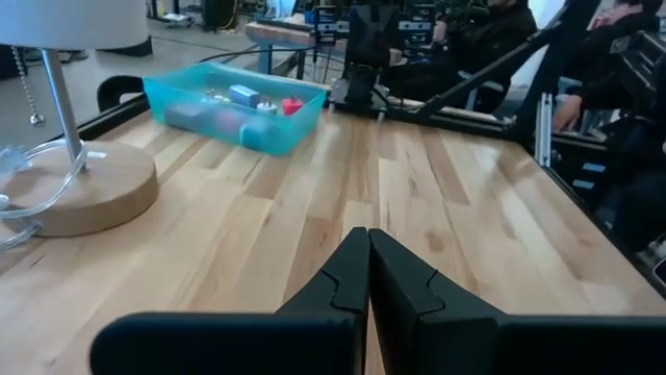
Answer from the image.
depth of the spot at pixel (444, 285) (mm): 68
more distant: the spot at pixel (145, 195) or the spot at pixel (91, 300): spot at pixel (145, 195)
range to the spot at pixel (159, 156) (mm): 430
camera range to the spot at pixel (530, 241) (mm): 396
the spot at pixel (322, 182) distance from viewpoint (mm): 436
